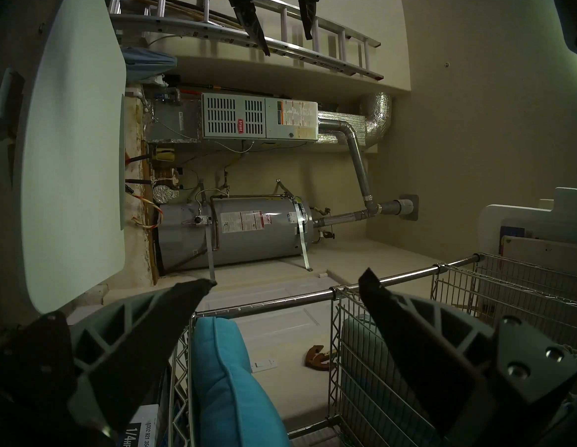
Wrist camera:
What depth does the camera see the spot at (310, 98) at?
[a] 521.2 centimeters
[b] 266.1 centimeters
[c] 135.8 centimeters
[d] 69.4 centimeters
b
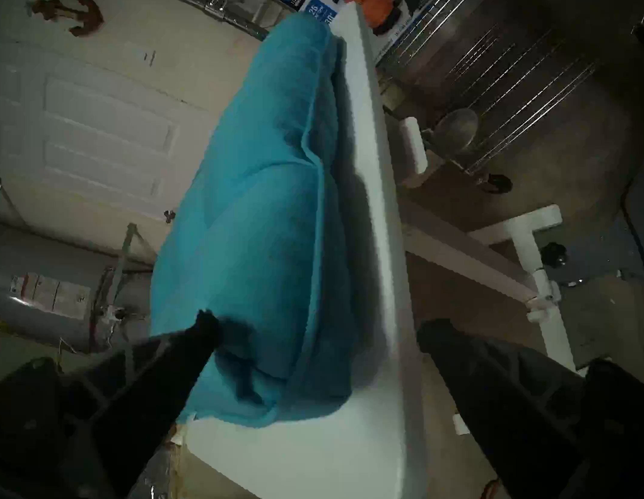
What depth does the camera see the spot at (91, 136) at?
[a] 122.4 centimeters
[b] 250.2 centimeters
a
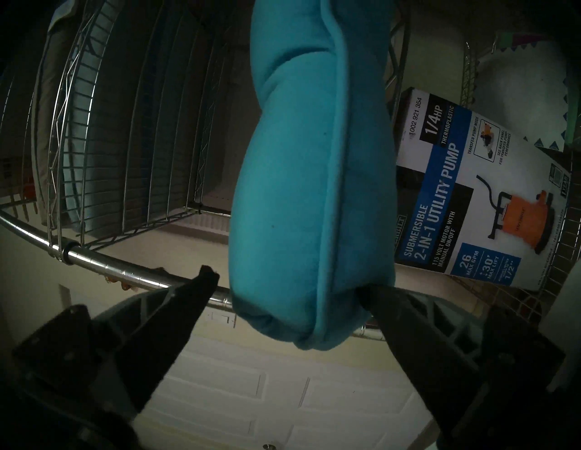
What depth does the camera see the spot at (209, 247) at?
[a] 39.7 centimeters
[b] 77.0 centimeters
b
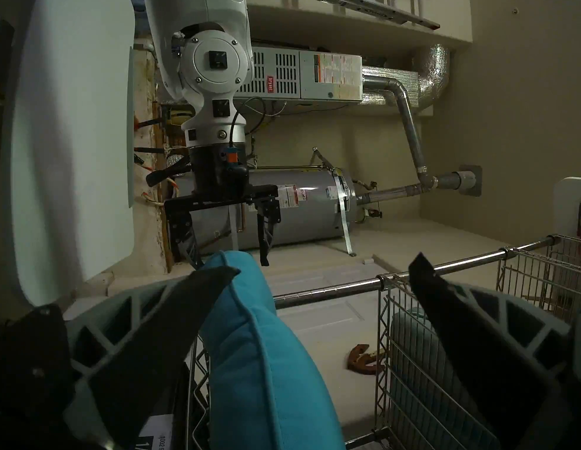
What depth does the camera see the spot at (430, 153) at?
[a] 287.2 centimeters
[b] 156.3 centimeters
a
